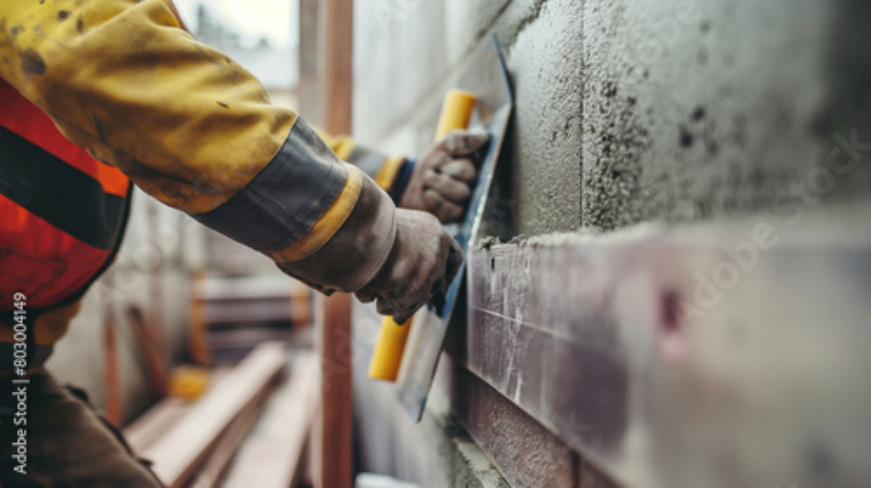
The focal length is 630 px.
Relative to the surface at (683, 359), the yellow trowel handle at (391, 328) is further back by 0.336 m.
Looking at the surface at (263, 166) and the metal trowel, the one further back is the metal trowel.
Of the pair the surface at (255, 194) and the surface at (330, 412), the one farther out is the surface at (330, 412).
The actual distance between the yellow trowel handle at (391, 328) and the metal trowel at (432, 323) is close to 0.060 m.
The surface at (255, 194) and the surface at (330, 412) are 0.613 m apart.
